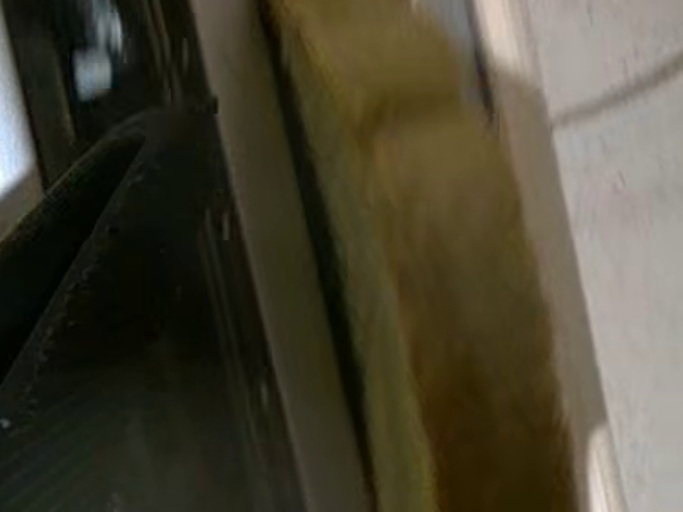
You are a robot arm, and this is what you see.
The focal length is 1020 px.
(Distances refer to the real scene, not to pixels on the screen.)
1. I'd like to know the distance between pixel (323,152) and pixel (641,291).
It's about 30.8 centimetres.
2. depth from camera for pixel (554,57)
About 40.8 centimetres from the camera.
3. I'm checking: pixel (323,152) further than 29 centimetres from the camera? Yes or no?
No.
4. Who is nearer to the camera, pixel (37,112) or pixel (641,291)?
Pixel (37,112).
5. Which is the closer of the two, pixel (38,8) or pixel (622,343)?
Pretty sure it's pixel (38,8).
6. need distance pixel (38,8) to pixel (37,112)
Approximately 1.4 centimetres.
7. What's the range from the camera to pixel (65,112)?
Looks like 14.6 centimetres.
